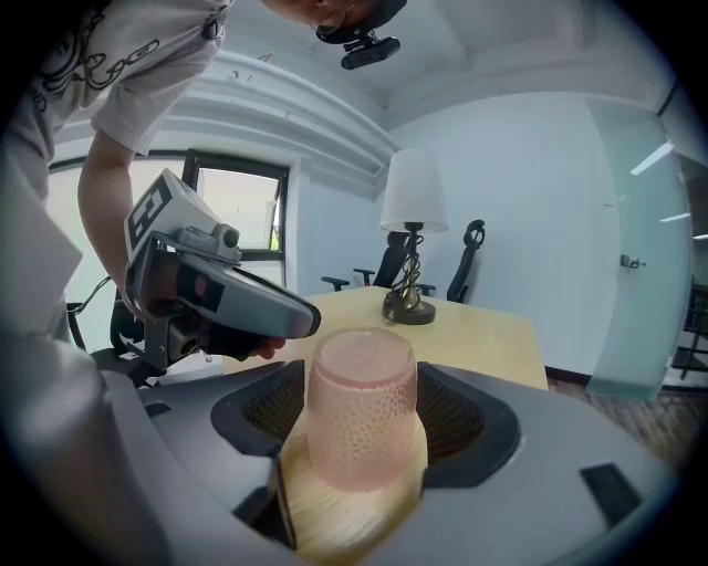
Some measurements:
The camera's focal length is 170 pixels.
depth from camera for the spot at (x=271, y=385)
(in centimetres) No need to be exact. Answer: 6cm.
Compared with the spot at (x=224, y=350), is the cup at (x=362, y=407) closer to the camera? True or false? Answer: True.
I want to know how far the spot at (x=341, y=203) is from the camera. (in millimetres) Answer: 1632mm.
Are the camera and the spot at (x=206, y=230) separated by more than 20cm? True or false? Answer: False.
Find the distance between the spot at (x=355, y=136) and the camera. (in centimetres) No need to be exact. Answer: 124cm.
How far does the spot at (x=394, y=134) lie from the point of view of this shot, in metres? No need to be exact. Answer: 1.57m.
